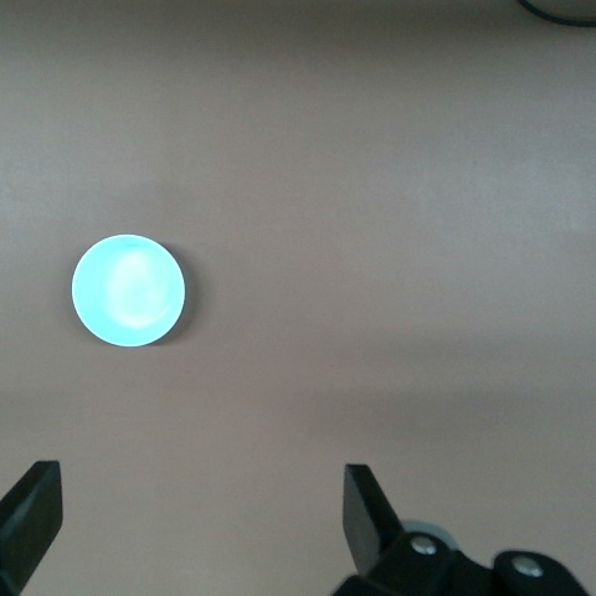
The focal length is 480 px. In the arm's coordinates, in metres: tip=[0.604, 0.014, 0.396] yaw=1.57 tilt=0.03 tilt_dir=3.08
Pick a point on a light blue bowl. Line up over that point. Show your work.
Light blue bowl: pixel (129, 291)
Where the gripper would land: (225, 322)
Offset right in the image ≈ -0.109 m
Offset up in the image ≈ 0.038 m
Image right, in the arm's axes = (cos(yaw), sin(yaw)) = (cos(1.57), sin(1.57)) = (0.001, 1.000)
Image up, in the arm's axes = (-sin(yaw), cos(yaw)) = (-1.000, 0.001)
Move = offset right × image right + offset up × image up = -0.109 × (0.001, 1.000) + 0.038 × (-1.000, 0.001) = (-0.038, -0.109) m
Target = tip + move = (0.604, 0.014) + (-0.038, -0.109) = (0.566, -0.095) m
Distance to move = √((-0.038)² + (-0.109)²) = 0.115 m
Lined up before moving (within 0.02 m)? 0.115 ≥ 0.02, so no
